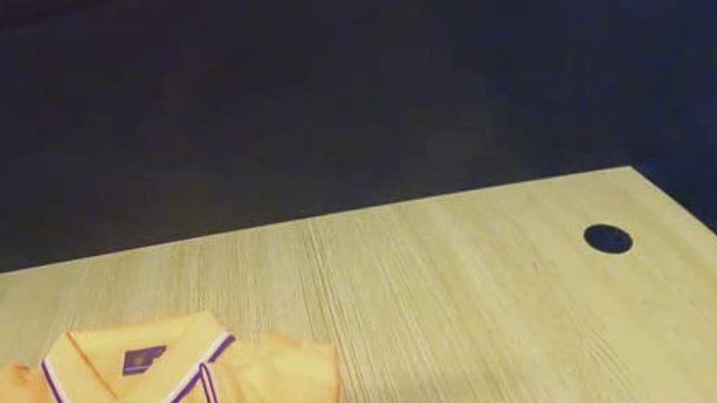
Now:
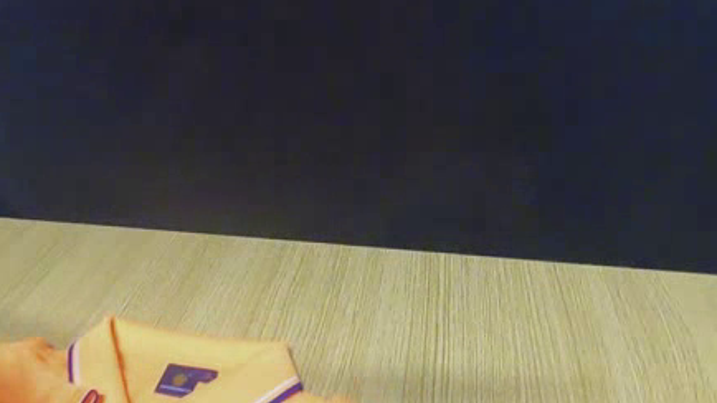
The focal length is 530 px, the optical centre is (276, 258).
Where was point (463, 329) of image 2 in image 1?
[340, 269]
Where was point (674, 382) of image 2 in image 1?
[518, 266]
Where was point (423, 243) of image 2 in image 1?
[289, 215]
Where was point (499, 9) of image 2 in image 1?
[303, 28]
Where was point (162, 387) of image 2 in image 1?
[127, 369]
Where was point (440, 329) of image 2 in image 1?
[323, 273]
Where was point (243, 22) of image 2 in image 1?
[111, 74]
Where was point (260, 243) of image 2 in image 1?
[160, 247]
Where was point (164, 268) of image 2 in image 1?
[91, 285]
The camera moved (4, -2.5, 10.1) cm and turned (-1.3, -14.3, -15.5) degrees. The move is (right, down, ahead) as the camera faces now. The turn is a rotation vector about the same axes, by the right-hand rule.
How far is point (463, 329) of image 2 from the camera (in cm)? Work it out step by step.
Same point in image 1: (340, 269)
Lens distortion: too large to triangulate
Estimated depth ≈ 35.6 cm
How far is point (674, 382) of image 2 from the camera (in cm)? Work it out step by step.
Same point in image 1: (518, 266)
Lens distortion: too large to triangulate
Estimated depth ≈ 28.0 cm
